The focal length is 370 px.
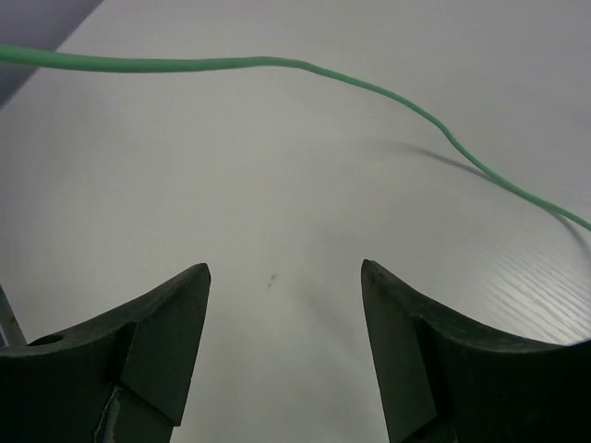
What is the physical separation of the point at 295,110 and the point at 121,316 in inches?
9.39

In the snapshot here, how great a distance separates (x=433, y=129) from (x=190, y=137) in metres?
0.202

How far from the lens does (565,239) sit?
0.201 metres

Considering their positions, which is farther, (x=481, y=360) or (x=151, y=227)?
(x=151, y=227)

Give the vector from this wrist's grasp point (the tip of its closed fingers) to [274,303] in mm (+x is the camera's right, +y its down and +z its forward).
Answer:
(-10, 34, 96)

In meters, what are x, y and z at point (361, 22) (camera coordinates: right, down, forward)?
(0.054, -0.170, 0.304)

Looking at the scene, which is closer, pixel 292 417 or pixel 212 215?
pixel 292 417

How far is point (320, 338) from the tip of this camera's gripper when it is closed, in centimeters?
9.6

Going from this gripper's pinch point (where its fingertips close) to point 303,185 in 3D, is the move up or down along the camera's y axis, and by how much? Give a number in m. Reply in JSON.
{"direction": "up", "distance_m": 0.048}

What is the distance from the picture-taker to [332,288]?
0.771ft

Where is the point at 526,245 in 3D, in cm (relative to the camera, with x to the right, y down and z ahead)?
(13.1, 1.2, 20.6)

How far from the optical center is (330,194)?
25.9cm

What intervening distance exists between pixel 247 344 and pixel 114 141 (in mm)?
245

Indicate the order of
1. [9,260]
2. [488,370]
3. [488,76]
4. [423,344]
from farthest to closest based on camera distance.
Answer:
[9,260] > [488,76] > [423,344] > [488,370]

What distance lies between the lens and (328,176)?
0.264 m

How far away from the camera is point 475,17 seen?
270 mm

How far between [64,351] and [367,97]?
262 millimetres

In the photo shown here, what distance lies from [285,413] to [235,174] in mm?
176

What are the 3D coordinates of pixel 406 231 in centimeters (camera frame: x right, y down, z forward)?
(7.0, 0.4, 23.2)

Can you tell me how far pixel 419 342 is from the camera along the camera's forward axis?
0.262 ft

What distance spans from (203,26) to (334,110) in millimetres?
193

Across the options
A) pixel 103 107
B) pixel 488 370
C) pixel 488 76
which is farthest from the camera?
pixel 103 107

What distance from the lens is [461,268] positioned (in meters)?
0.214

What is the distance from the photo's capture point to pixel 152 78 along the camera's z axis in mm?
370

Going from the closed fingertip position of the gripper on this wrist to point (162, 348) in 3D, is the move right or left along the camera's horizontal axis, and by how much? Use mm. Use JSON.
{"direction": "left", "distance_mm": 32}

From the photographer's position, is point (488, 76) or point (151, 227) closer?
point (488, 76)

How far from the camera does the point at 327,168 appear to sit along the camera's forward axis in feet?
0.875
